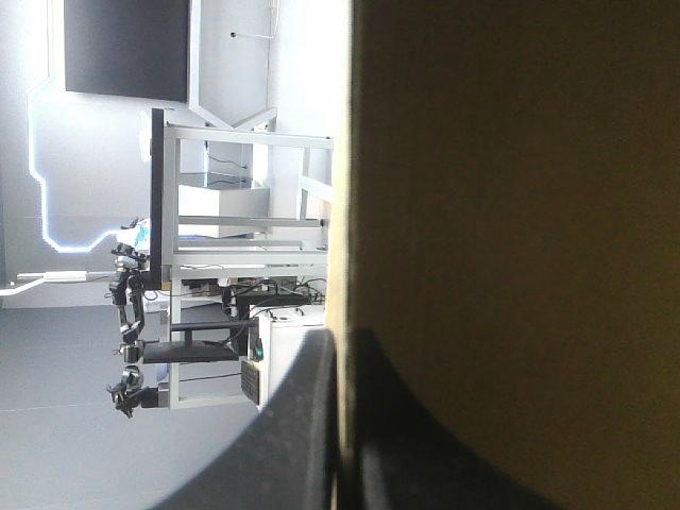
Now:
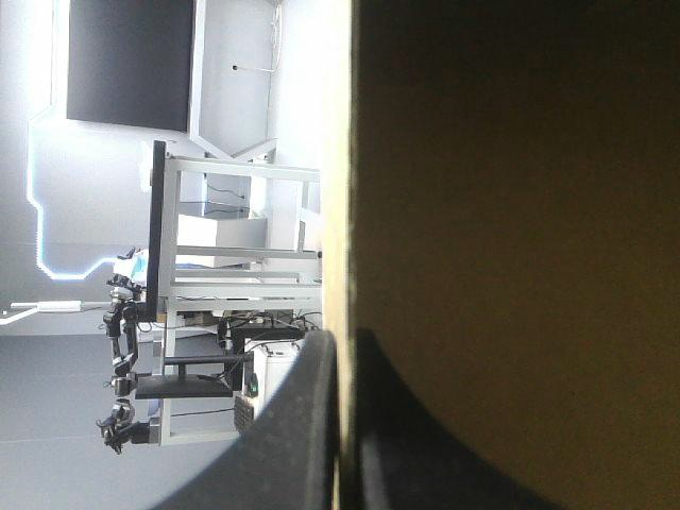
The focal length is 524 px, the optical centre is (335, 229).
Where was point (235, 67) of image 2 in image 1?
[233, 34]
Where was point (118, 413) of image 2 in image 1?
[127, 379]
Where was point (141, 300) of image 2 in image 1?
[146, 268]
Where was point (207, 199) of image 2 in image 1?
[209, 170]
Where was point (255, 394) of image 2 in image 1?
[260, 358]
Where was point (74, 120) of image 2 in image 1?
[73, 92]
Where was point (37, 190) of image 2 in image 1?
[39, 164]
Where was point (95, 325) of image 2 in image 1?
[101, 295]
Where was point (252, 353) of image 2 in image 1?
[257, 318]
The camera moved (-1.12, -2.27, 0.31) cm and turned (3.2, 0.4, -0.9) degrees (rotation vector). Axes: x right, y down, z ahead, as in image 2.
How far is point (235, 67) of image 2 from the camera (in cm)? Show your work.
In image 1: (233, 34)
Lens distortion: small
With the camera's turn undone = (233, 34) rotated by (-3.2, -0.4, 0.9) degrees = (234, 65)
Parallax in y = 65 - 67 = -2 px, too small to triangulate
Estimated depth ≈ 531.3 cm
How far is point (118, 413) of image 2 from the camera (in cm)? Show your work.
In image 1: (127, 379)
Lens distortion: small
With the camera's turn undone = (127, 379) rotated by (-3.2, -0.4, 0.9) degrees = (116, 408)
Parallax in y = 408 - 413 = -5 px, too small to triangulate
Estimated depth ≈ 242.2 cm
